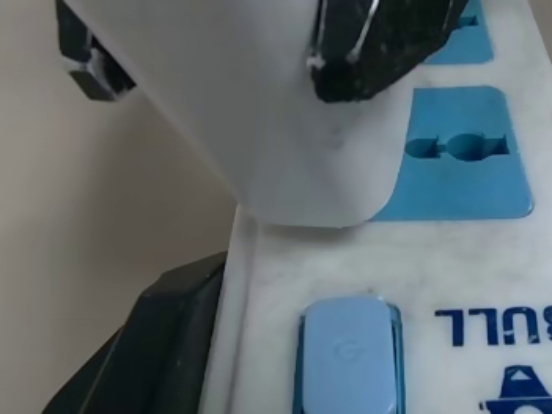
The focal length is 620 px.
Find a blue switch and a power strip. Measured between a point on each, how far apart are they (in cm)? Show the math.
Blue switch: at (348, 372), depth ≈ 7.0 cm
Power strip: at (458, 384), depth ≈ 7.2 cm
Offset in the image plane ≈ 1.3 cm
Depth offset = 7.2 − 7.0 = 0.2 cm
Distance = √(offset in the image plane² + depth offset²) = √(1.3² + 0.2²) = 1.3 cm
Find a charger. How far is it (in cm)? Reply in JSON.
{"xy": [246, 38], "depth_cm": 5.3}
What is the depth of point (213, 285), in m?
0.085
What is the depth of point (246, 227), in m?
0.091
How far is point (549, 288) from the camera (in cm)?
8.0
